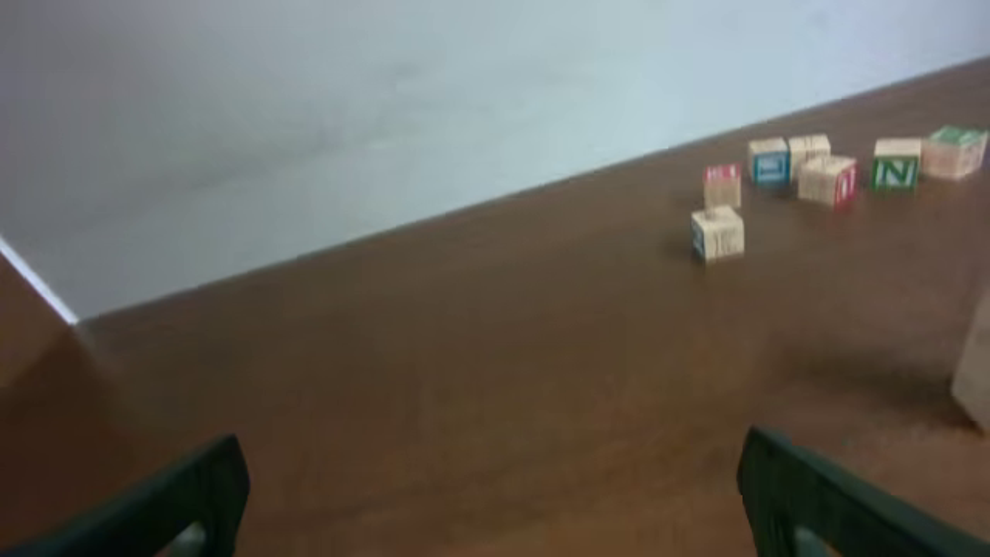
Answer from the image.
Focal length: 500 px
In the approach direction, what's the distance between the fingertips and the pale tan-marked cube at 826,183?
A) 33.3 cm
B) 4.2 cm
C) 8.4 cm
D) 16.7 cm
A) 33.3 cm
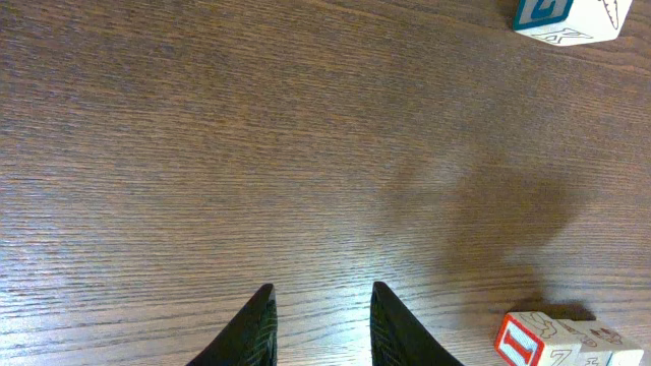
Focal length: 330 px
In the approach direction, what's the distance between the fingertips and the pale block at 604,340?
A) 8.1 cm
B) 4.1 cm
A) 8.1 cm
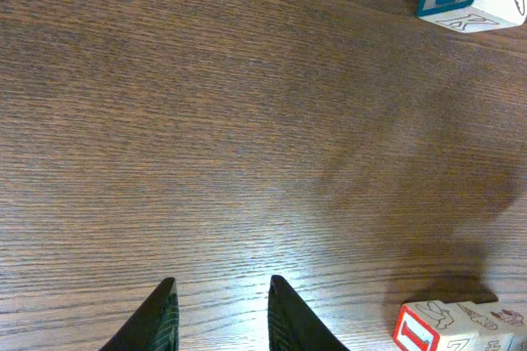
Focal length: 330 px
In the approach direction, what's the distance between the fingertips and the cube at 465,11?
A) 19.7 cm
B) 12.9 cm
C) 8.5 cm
C) 8.5 cm
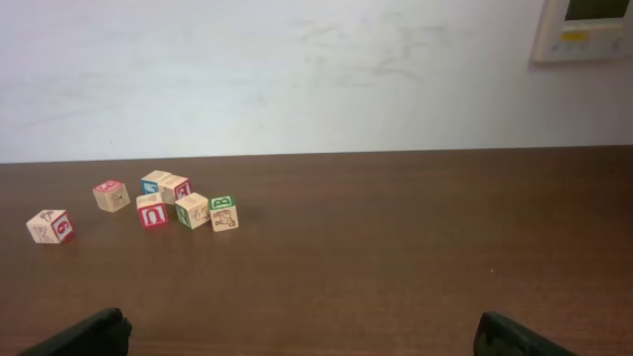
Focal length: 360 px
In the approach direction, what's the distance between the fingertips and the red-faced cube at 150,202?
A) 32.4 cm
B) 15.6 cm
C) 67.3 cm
A) 32.4 cm
